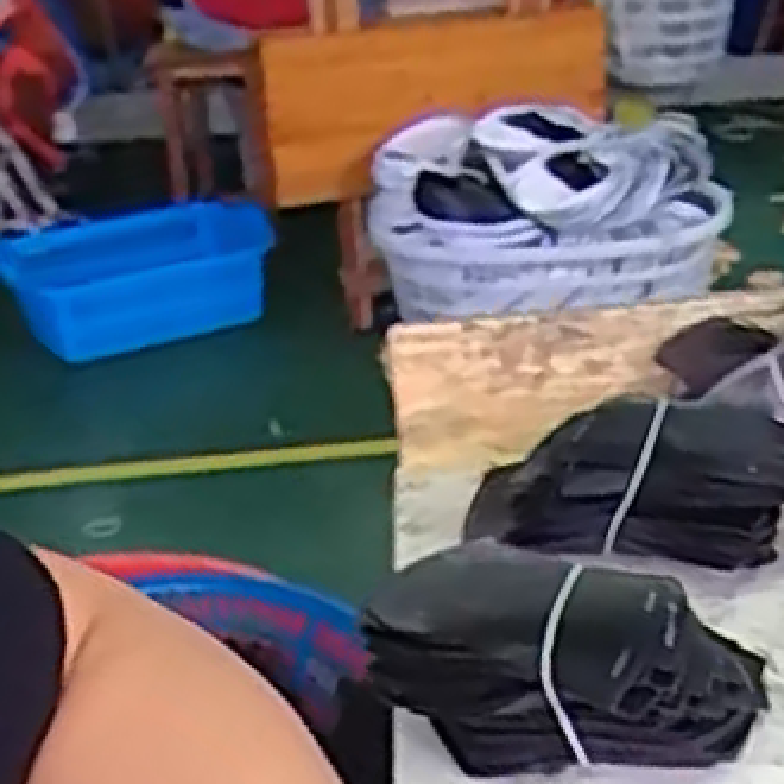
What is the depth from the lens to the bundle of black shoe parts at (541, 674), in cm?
57.6
